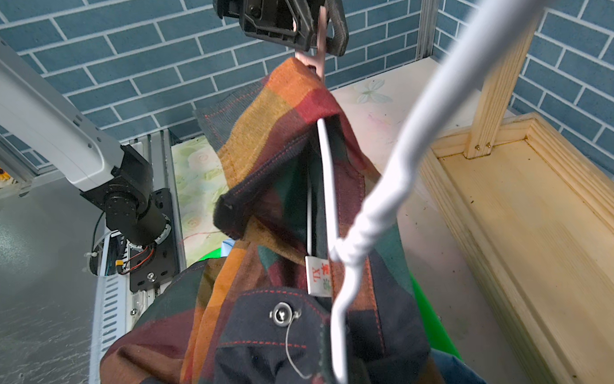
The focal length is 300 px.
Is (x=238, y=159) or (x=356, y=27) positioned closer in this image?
(x=238, y=159)

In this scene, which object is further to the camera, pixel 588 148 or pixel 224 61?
pixel 224 61

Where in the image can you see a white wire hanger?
(385, 184)

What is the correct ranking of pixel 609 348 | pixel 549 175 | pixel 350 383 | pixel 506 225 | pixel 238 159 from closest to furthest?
1. pixel 350 383
2. pixel 238 159
3. pixel 609 348
4. pixel 506 225
5. pixel 549 175

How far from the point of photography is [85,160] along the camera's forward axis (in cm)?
38.2

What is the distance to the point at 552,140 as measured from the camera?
0.488 m

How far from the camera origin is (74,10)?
0.561 m

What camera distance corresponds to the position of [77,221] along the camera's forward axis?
1.952 feet

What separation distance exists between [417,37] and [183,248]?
0.770m

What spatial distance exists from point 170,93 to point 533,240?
2.450ft

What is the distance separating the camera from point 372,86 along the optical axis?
74.9 centimetres

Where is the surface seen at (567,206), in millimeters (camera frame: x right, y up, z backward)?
(419, -23, -446)

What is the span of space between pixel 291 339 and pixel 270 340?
0.011 metres

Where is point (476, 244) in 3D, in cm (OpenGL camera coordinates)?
(22.9, -6.6, -38.4)

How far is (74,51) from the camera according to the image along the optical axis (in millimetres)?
596

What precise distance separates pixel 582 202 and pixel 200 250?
24.69 inches

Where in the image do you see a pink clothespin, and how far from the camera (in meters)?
(319,42), 0.209 meters

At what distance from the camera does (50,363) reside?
1.407 ft

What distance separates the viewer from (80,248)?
552 mm
